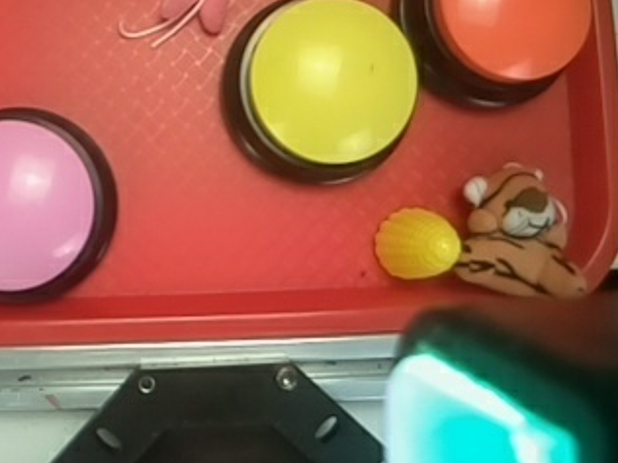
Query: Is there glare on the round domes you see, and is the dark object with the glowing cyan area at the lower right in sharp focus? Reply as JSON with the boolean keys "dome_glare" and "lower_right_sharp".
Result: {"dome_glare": true, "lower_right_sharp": false}
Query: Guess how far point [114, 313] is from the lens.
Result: 0.270 m
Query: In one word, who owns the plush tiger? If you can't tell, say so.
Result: Unknown
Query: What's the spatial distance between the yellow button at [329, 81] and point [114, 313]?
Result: 0.132 m
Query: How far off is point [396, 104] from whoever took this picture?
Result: 0.269 m
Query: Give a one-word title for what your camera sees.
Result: Tray
